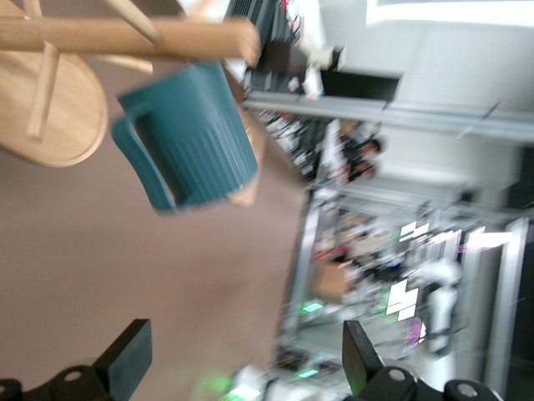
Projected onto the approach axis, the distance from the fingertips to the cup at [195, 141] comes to 5.5 cm.
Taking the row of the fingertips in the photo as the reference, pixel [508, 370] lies below it.
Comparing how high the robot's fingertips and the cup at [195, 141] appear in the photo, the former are lower.
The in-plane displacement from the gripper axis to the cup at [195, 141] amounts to 3.8 cm left and 9.8 cm up.
